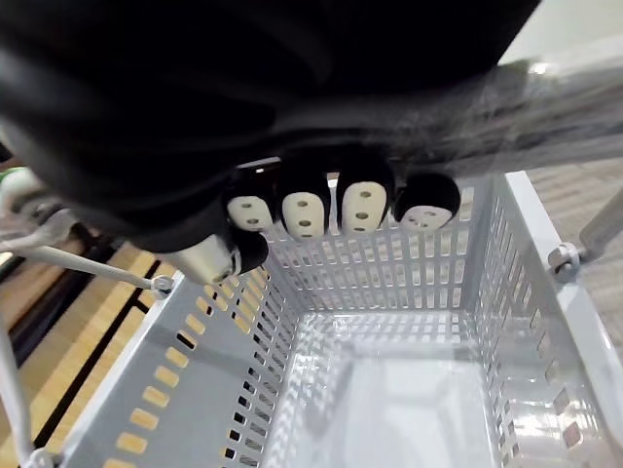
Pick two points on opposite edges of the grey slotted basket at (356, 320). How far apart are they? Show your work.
Actual size ≈ 24.7 cm
Endpoints: (145, 320), (598, 320)
Apparent size = 598 - 145 = 453 px
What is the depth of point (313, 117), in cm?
6.6
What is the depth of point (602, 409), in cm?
9.1
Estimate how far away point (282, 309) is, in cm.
37.4
